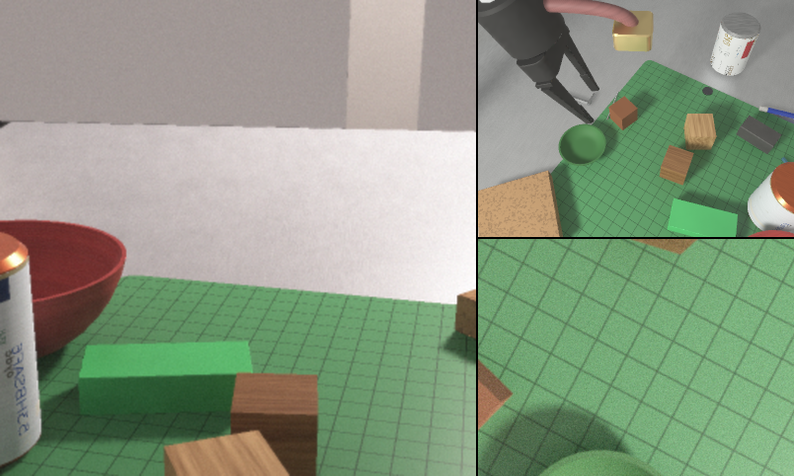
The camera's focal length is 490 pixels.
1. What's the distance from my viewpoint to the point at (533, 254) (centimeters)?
~24.9 cm
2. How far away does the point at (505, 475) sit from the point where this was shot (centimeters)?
~25.1 cm
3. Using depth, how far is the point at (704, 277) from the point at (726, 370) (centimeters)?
~4.9 cm
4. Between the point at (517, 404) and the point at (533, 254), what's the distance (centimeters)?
~7.8 cm
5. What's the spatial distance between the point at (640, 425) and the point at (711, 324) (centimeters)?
~6.3 cm
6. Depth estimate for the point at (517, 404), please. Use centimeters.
~25.1 cm
